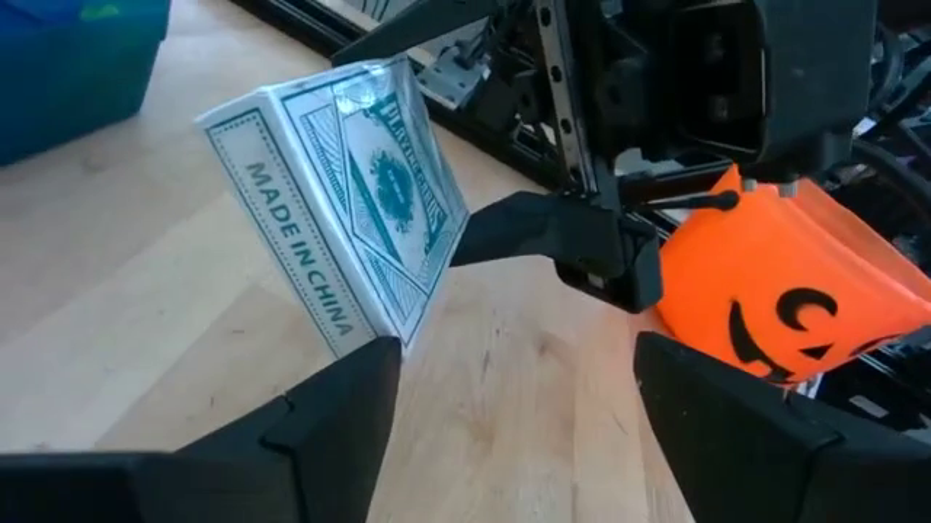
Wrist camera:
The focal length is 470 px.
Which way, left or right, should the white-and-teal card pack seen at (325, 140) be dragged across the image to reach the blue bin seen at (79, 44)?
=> left
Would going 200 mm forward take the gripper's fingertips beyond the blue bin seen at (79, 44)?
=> yes
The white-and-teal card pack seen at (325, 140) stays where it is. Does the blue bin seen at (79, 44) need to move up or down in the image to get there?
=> down
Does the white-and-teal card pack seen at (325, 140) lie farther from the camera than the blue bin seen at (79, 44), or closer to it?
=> closer
